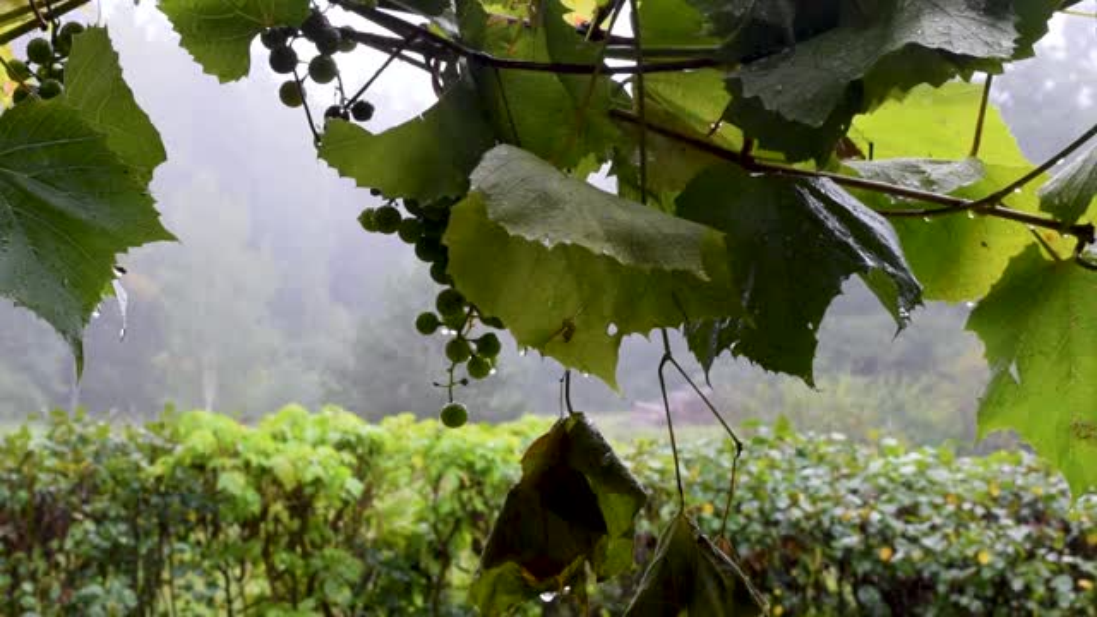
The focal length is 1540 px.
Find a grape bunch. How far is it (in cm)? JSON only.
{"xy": [446, 300], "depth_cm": 81.9}
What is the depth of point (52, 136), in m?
0.655
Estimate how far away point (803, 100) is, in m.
0.599
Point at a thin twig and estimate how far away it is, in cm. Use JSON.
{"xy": [725, 429], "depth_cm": 78.5}
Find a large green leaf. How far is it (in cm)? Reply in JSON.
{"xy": [578, 263], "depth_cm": 63.0}
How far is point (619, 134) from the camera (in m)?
0.709
